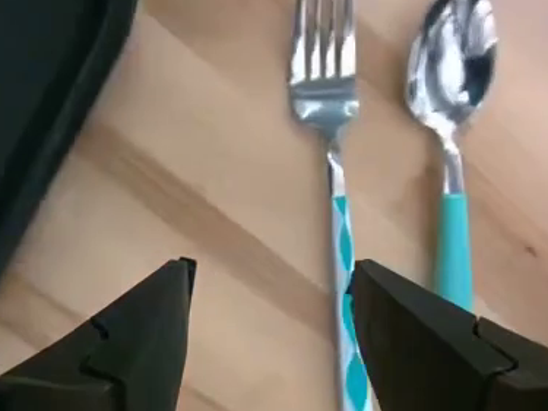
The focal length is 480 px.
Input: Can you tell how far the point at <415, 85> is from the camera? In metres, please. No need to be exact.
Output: Around 0.20 metres.
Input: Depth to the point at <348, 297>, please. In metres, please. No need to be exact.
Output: Estimated at 0.22 metres.
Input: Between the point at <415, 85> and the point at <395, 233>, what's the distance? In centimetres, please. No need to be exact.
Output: Close to 7 centimetres.
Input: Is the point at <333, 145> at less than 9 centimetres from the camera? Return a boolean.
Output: False
